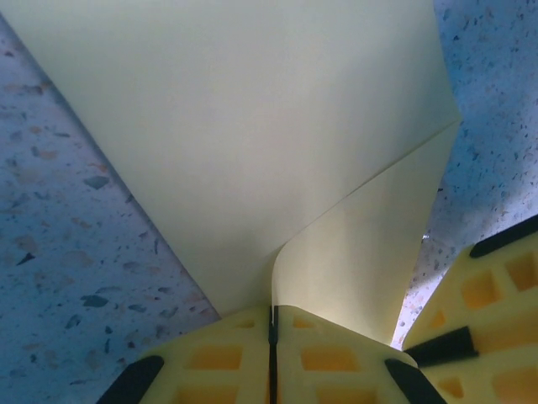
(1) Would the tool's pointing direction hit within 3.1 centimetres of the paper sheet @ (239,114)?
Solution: no
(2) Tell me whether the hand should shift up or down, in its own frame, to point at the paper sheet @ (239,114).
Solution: Shift up.
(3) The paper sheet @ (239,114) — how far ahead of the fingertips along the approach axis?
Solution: Still 9 millimetres.
